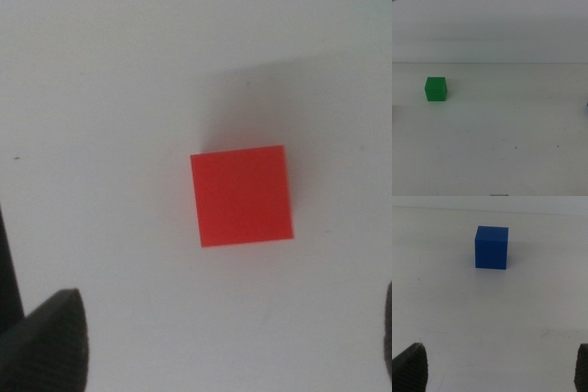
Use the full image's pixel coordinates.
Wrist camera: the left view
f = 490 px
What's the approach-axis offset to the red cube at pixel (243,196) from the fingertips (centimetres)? 13.6 centimetres
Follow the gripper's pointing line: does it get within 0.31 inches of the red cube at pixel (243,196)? No
